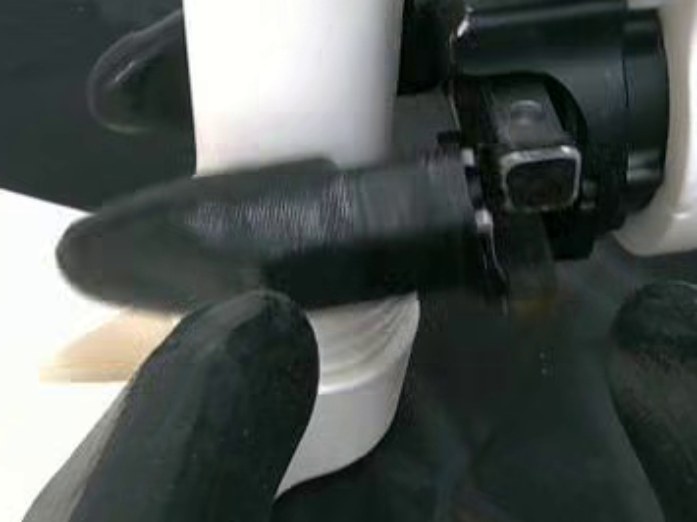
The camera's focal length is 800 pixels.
What is the distance between pixel column 446, row 232 and pixel column 85, row 458, measured point to point? I need it in m.
=> about 0.065m
Which lies at a shorter distance from the camera: pixel column 315, row 365 or pixel column 436, row 473?
=> pixel column 315, row 365
What is the distance between the camera and pixel column 228, row 322? I need it in m.
=> about 0.090m
Between pixel column 313, row 356 and pixel column 85, row 458, what's closest to the camera?
=> pixel column 85, row 458
Between pixel column 132, row 454 and pixel column 446, row 232, which is at greater depth?
=> pixel column 446, row 232
